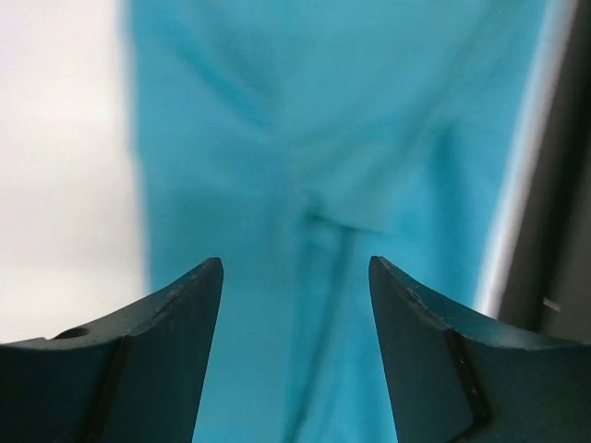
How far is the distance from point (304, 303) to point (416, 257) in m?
0.083

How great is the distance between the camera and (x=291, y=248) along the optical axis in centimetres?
24.5

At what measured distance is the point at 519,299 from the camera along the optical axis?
24.8 centimetres

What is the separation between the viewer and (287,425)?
0.282 m

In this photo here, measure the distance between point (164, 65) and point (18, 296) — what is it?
0.678 ft

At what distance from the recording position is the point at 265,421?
0.926 ft

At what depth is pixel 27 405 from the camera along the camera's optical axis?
1.88 inches

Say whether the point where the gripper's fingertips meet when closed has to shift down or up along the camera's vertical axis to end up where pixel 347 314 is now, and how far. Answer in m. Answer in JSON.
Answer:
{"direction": "down", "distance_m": 0.046}

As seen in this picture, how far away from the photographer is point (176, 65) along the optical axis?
8.66 inches

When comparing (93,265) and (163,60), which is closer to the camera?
(163,60)

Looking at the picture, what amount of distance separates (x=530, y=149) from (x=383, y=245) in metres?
0.108

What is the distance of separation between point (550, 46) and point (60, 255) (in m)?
0.345

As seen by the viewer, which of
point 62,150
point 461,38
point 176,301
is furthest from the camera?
point 62,150

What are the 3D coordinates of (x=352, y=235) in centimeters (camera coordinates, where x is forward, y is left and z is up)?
(24.2, -3.6, -0.8)

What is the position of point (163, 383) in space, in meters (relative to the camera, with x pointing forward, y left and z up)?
(0.086, 0.032, -0.038)

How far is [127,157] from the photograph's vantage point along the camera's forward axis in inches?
9.29

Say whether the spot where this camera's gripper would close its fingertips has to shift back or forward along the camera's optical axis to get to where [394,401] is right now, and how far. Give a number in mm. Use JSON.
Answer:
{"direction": "back", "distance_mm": 36}

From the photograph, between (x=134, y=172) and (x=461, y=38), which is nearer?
(x=461, y=38)

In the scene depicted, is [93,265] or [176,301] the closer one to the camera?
[176,301]

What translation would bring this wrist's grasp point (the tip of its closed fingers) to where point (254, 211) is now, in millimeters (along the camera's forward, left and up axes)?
(90, 27, 26)

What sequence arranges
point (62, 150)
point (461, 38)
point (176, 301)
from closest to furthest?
point (176, 301), point (461, 38), point (62, 150)

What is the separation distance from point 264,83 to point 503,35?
0.141 metres

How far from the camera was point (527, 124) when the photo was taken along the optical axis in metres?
0.217

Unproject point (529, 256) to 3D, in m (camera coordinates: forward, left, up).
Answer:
(0.239, -0.154, -0.021)

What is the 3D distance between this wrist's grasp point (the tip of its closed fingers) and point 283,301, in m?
0.113

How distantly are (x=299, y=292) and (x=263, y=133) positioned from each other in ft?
0.362

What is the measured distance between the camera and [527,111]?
0.706ft
